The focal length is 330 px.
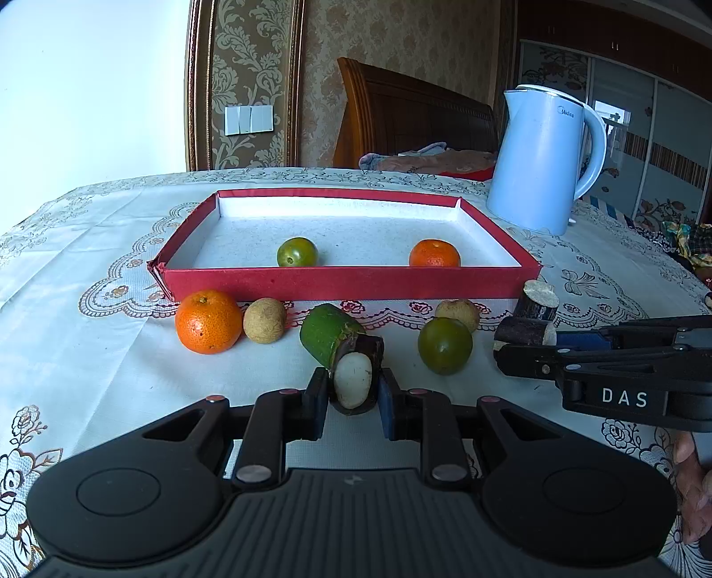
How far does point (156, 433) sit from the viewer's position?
72 mm

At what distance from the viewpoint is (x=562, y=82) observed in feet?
7.97

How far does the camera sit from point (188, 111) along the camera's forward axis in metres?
0.73

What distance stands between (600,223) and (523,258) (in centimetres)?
51.0

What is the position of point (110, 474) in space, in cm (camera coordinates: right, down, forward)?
(-5.1, 3.7, 4.8)

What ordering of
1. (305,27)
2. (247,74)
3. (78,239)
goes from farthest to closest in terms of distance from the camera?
(305,27) > (247,74) > (78,239)

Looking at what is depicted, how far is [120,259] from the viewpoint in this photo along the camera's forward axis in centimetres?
28.4

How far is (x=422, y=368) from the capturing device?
19.8cm

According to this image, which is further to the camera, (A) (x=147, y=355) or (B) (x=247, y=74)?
(B) (x=247, y=74)

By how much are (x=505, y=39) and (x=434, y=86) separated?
4.886ft

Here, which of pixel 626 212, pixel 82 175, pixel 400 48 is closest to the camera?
pixel 82 175

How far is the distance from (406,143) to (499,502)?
1583 mm

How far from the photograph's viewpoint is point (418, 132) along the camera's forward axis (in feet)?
4.88

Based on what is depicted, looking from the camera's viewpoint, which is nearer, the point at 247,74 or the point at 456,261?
the point at 456,261

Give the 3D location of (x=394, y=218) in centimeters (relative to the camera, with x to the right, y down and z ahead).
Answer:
(5.4, -9.8, 41.2)

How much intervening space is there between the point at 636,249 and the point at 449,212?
442 millimetres

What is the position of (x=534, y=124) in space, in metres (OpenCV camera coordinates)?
(0.275, -0.259, 0.399)

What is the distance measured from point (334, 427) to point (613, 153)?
3.82 metres

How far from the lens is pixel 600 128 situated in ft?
1.30

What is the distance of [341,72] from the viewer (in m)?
1.10

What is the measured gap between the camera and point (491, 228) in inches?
13.59

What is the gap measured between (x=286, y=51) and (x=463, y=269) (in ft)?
3.42

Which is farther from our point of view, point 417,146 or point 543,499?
point 417,146
